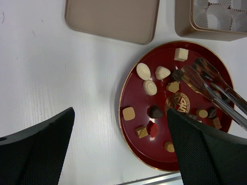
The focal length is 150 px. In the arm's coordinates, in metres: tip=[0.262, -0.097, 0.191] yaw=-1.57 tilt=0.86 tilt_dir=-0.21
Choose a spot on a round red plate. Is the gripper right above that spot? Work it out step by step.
Round red plate: pixel (133, 96)
Going straight down, the gripper lands at: (101, 98)
Error right in the image ≈ 0.070 m
Error up in the image ≈ 0.003 m
Image right, in the arm's axes = (cos(yaw), sin(yaw)) = (cos(-1.57), sin(-1.57)) = (0.001, -1.000)
Image up, in the arm's axes = (-sin(yaw), cos(yaw)) = (1.000, 0.001)
Move = error right × image right + error up × image up = 0.070 × (0.001, -1.000) + 0.003 × (1.000, 0.001) = (0.003, -0.070) m
Goal = tip + move = (0.262, -0.097) + (0.003, -0.070) = (0.265, -0.167) m
Length of the move = √(0.003² + (-0.070)²) = 0.070 m
Lined up (within 0.02 m)? 0.070 ≥ 0.02, so no
